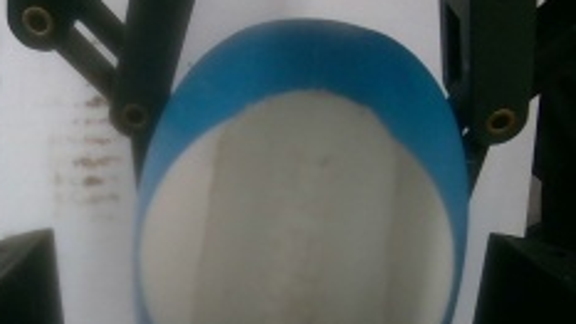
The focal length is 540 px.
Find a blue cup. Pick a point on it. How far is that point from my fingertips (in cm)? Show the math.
Where the fingertips would meet: pixel (261, 278), depth ≈ 11.4 cm
Blue cup: pixel (300, 226), depth ≈ 6.7 cm
Forward = object depth - fingertip depth = 6.7 - 11.4 = -4.7 cm
Right of the fingertips ≈ 0.1 cm
Down from the fingertips ≈ -1.0 cm
Straight-line distance = sqrt(forward^2 + right^2 + down^2) = sqrt((-4.7)^2 + 0.1^2 + (-1.0)^2) = 4.8 cm
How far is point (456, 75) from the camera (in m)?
0.093
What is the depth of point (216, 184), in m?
0.068
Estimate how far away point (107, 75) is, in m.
0.108
